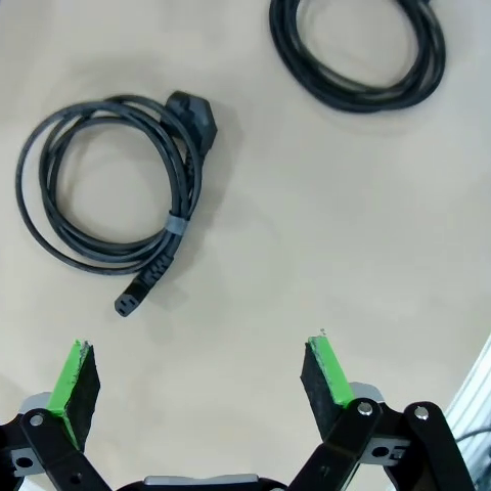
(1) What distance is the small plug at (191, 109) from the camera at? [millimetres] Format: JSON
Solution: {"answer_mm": 264}
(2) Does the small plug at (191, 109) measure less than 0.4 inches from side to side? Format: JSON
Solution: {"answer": false}
